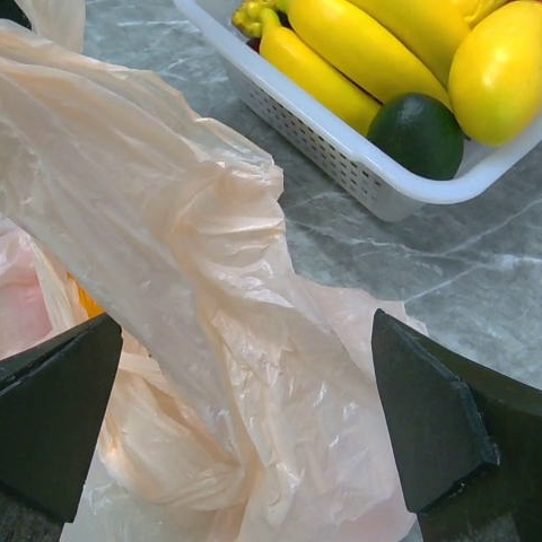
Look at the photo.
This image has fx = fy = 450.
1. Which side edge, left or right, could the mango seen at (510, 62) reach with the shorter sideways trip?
Right.
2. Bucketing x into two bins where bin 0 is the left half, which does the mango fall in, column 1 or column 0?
Column 1.
